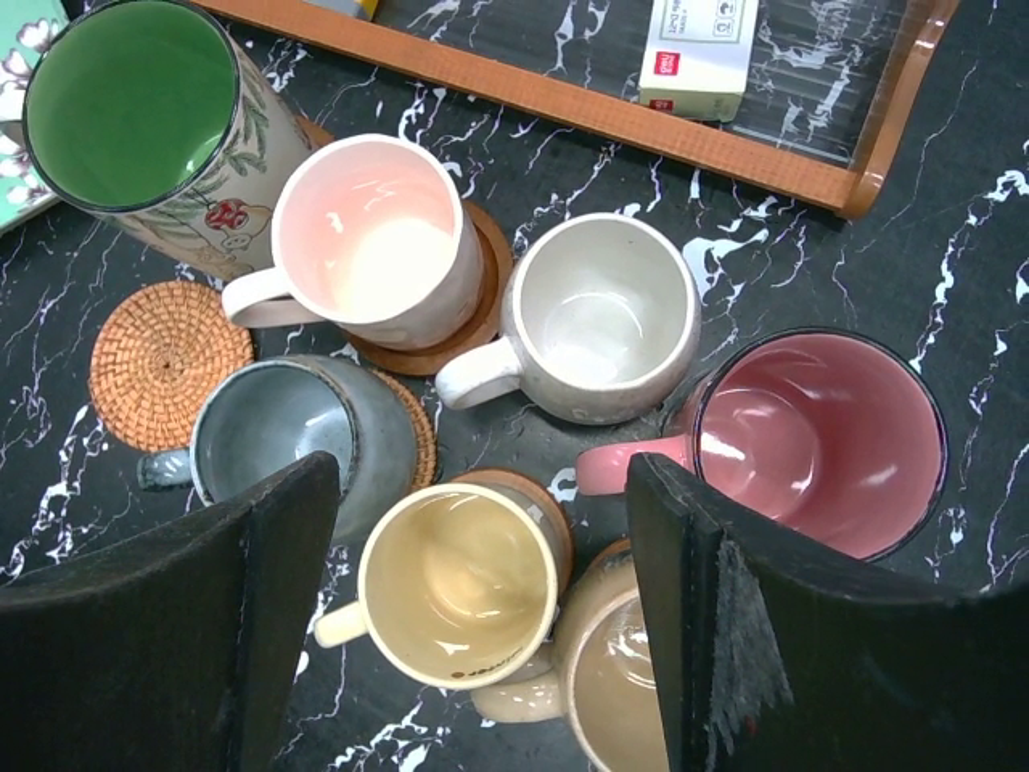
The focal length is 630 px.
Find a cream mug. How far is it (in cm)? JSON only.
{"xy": [377, 256], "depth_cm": 34.0}
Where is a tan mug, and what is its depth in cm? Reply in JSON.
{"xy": [595, 682], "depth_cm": 29.7}
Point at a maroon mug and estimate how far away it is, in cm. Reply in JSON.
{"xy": [815, 430], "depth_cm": 31.6}
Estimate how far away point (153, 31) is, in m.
0.290
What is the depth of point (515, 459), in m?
0.358
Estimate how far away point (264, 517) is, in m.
0.102
